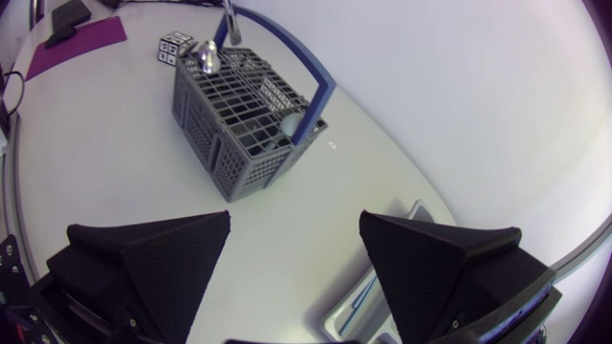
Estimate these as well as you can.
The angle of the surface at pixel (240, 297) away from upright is 90 deg.
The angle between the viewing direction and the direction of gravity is 44 deg.
